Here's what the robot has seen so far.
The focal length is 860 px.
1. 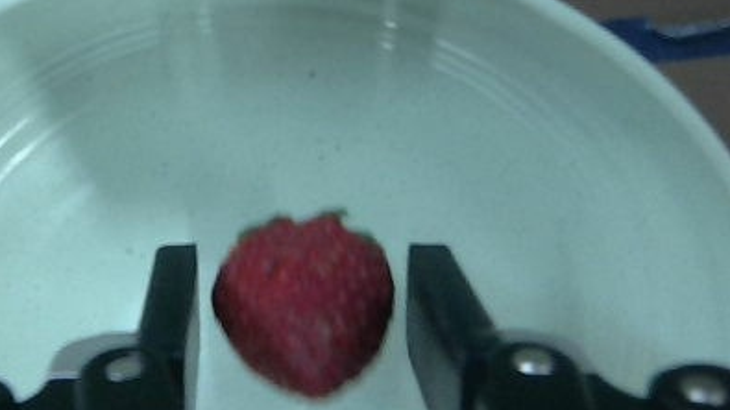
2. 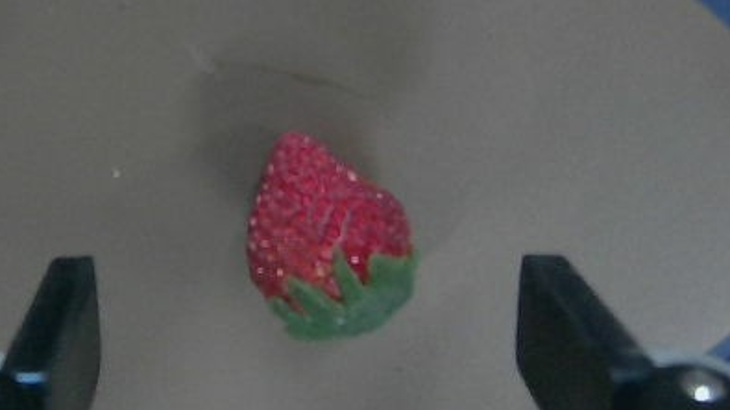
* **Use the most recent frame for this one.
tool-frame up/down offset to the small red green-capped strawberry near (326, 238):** 1.0 centimeters up
